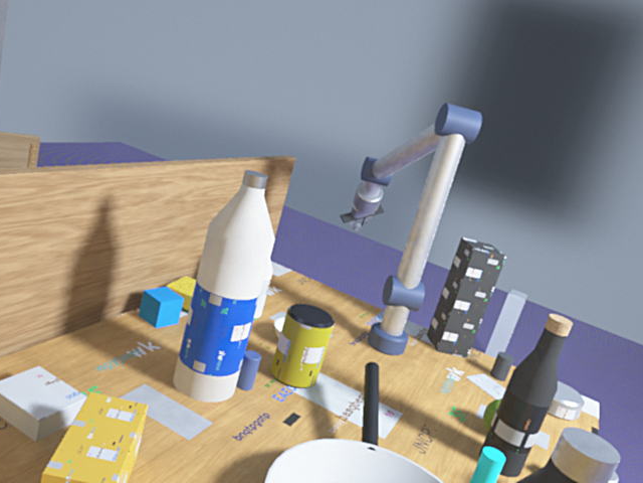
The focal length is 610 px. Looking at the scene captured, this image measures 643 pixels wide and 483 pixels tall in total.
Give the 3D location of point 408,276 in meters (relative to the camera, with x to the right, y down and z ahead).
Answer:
(0.155, 0.062, 1.087)

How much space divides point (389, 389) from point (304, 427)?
21.4cm

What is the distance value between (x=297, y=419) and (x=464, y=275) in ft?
1.54

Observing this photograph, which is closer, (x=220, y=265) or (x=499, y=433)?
(x=220, y=265)

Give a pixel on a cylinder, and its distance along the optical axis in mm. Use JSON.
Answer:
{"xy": [501, 366], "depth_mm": 1138}

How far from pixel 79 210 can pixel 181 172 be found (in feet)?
0.71

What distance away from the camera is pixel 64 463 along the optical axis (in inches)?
21.09

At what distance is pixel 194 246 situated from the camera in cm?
111.9

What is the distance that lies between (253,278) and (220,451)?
214 mm

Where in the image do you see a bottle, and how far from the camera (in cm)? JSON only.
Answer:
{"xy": [527, 398], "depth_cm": 81.7}

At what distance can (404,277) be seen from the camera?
3.574ft

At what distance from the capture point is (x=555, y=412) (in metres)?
1.06

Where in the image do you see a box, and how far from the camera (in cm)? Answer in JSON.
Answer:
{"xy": [35, 403], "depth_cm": 66.7}

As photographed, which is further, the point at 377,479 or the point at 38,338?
the point at 38,338

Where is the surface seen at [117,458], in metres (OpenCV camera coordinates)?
(-0.192, 0.203, 0.561)

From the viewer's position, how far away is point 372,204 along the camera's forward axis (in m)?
1.44

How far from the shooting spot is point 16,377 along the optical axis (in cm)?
69.9

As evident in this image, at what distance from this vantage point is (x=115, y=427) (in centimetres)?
60.2

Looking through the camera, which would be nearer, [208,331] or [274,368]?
[208,331]

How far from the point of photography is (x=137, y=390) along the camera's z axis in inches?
31.17
